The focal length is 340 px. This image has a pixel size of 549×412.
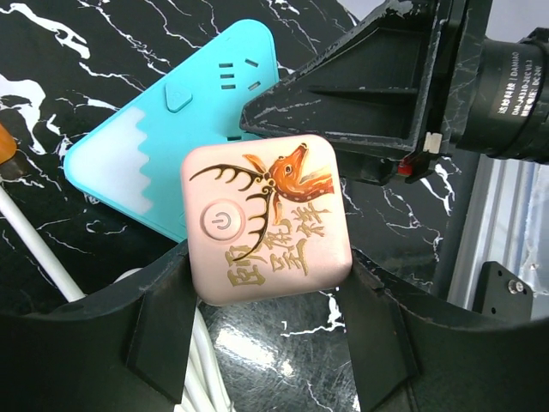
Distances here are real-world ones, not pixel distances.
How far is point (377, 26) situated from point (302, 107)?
0.158 feet

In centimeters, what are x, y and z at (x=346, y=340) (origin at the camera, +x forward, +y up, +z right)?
(25.9, -10.2, 5.5)

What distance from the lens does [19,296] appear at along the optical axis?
0.183 meters

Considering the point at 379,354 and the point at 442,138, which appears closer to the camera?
the point at 379,354

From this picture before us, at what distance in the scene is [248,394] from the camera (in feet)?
0.725

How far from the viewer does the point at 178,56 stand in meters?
0.252

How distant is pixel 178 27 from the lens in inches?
10.13

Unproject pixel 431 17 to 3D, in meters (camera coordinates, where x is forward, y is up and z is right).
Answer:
(0.141, 0.082, 0.066)

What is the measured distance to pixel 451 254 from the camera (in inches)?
13.08

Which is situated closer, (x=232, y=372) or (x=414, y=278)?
(x=232, y=372)

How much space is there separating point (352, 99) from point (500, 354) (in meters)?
0.124

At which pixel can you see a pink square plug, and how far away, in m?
[266,220], 0.116 m

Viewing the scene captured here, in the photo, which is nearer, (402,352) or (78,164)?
(402,352)

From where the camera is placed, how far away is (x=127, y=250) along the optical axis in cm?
21.0

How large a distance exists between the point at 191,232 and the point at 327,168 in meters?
0.053

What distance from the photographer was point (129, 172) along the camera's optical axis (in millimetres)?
169

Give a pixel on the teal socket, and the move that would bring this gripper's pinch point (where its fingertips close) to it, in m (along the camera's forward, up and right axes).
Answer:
(138,154), offset (0.021, 0.047, -0.068)

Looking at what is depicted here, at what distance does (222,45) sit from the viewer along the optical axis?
184mm

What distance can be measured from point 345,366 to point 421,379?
20.6 cm
